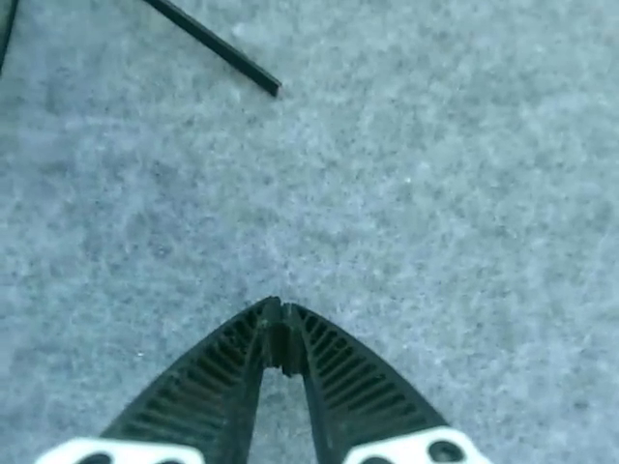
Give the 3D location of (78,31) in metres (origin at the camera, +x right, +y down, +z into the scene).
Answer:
(-0.079, -0.066, 0.142)

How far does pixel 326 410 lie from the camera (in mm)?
86

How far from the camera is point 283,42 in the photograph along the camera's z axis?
0.458 feet

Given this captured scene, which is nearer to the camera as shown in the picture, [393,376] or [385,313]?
[393,376]

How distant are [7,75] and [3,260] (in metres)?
0.060

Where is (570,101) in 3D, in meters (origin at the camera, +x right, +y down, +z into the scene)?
(0.076, -0.040, 0.134)

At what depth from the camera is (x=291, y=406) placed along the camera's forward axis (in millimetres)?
130

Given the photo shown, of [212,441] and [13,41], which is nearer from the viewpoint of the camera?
[212,441]

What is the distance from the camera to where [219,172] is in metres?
0.136

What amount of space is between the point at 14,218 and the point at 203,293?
0.214 ft

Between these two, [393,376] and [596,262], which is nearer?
[393,376]

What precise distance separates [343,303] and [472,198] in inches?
1.98

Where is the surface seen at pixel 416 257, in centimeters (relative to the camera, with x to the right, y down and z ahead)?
(2.9, 0.8, 13.2)

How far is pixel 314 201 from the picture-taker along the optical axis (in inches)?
5.29

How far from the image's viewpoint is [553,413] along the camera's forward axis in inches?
5.02

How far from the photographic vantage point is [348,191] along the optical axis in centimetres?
13.4

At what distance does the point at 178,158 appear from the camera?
13.7cm

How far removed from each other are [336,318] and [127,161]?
0.082m

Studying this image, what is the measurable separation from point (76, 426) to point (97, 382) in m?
0.014

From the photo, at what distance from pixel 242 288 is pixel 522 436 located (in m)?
0.093

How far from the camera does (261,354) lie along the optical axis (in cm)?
10.7
